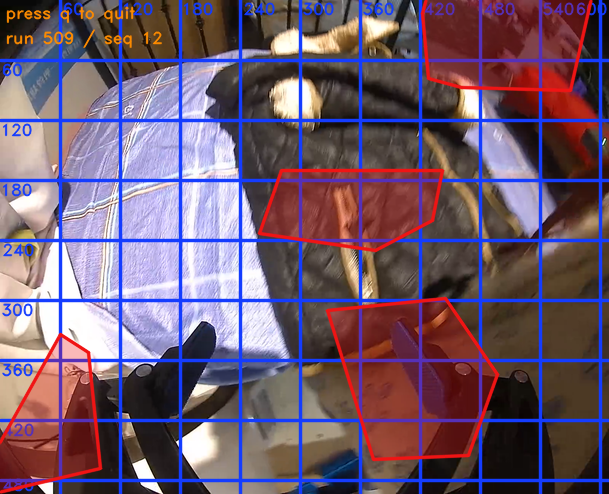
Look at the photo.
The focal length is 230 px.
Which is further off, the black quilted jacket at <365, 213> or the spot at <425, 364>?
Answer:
the black quilted jacket at <365, 213>
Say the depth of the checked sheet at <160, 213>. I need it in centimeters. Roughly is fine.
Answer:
about 28 centimeters
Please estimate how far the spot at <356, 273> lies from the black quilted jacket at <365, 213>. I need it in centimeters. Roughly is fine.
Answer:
about 7 centimeters
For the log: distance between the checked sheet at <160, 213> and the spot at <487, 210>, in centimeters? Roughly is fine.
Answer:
about 48 centimeters
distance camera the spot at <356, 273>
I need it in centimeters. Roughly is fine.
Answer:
about 23 centimeters
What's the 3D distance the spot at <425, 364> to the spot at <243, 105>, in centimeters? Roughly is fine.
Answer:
about 34 centimeters
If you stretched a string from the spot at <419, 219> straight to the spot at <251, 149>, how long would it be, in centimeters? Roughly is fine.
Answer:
about 21 centimeters
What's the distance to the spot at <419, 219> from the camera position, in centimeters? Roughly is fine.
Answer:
about 25 centimeters
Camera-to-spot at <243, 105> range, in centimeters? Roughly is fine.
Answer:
about 26 centimeters
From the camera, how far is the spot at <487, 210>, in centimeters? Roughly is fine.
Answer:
about 27 centimeters
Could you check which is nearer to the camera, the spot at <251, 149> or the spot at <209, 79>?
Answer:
the spot at <251, 149>
